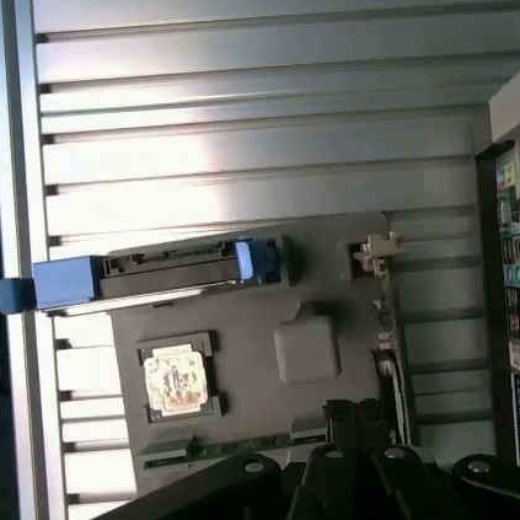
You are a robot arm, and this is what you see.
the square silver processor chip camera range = 14 inches
